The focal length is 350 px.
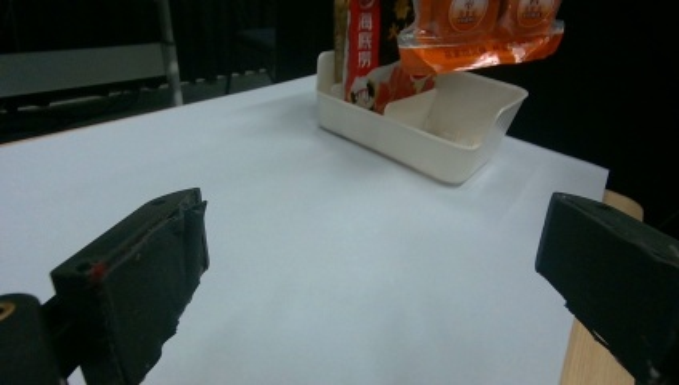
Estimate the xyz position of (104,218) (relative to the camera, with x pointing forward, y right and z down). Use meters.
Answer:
(0.280, -0.190, 0.021)

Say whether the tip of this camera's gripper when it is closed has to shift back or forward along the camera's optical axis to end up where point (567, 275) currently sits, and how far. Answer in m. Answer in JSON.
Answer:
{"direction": "back", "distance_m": 0.040}

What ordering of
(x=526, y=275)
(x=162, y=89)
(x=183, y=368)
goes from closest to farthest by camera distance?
(x=183, y=368) → (x=526, y=275) → (x=162, y=89)

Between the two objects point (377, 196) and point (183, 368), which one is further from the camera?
point (377, 196)

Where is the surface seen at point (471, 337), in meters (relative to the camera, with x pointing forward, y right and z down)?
(0.230, 0.088, 0.096)

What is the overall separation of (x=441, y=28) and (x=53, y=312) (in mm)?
364

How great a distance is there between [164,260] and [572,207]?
0.284 feet

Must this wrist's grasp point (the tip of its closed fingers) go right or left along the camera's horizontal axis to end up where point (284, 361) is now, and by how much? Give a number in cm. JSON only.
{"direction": "left", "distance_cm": 4.2}

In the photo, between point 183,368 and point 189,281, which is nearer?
point 189,281

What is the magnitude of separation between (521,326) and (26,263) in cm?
34.4

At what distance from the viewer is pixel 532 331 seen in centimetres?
24.0

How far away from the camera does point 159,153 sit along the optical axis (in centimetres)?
37.2

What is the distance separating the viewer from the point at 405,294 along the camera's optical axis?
10.01 inches

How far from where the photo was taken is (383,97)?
434 millimetres

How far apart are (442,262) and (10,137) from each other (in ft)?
6.534

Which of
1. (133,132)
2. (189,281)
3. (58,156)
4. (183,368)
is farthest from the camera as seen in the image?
(133,132)

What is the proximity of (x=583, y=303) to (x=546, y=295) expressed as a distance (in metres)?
0.235

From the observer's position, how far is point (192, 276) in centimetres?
8.4

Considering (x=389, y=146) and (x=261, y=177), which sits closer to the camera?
(x=261, y=177)

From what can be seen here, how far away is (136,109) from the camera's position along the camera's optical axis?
75.18 inches

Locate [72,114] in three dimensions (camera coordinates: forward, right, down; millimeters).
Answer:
(1762, -1365, -400)

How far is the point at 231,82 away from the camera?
8.082ft

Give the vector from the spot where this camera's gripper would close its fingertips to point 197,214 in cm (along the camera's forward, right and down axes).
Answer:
(-2.9, -4.4, -0.2)

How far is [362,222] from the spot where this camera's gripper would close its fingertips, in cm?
20.6

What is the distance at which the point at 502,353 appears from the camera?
0.223m

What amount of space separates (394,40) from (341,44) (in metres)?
0.064

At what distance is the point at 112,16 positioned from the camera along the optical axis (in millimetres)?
1716
